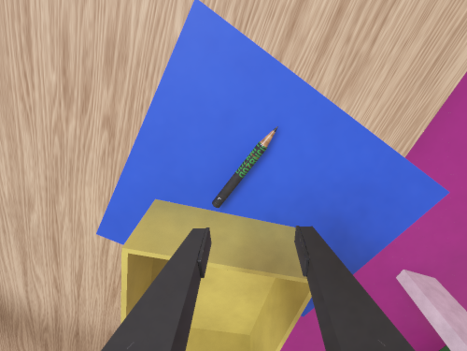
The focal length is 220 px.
How should I move — left/right, up/down — so the gripper aims at the bin at pixel <227, 299>?
3.7 centimeters left / 24.1 centimeters down
How far is it from the fingertips to the marker at pixel <243, 169>?
11.5 centimeters
Give me the in-plane correction for aiming the gripper at the point at <131, 237>.
11.4 centimeters left / 5.0 centimeters down
